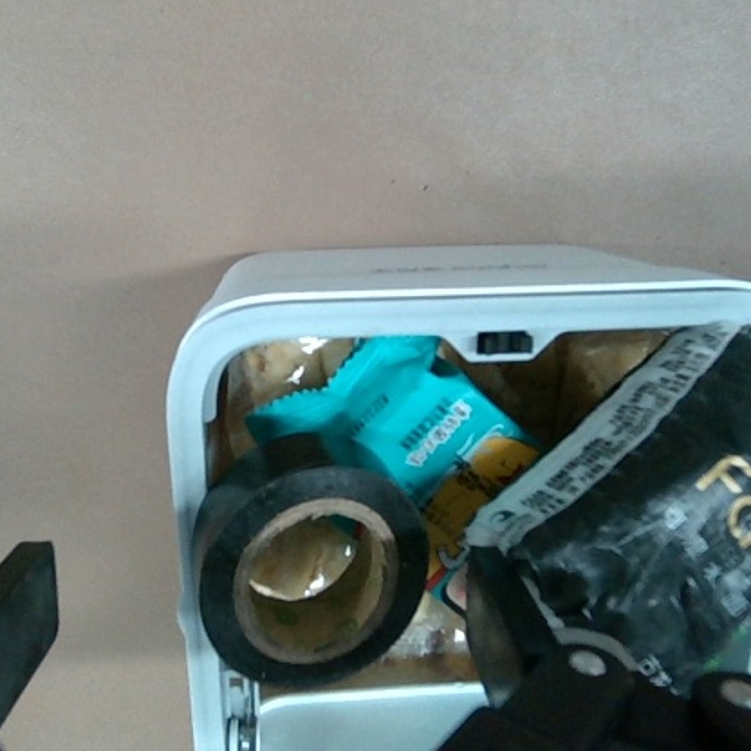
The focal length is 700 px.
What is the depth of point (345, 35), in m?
0.247
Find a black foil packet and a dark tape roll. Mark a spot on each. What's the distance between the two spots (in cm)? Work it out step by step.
Black foil packet: pixel (695, 497), depth ≈ 14.1 cm
Dark tape roll: pixel (311, 641), depth ≈ 15.9 cm
Difference across the image ≈ 8.6 cm
Depth difference = 15.9 − 14.1 = 1.8 cm
Total distance = √(difference across the image² + depth difference²) = √(8.6² + 1.8²) = 8.8 cm
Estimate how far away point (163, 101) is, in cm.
25.0
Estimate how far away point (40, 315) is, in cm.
26.7
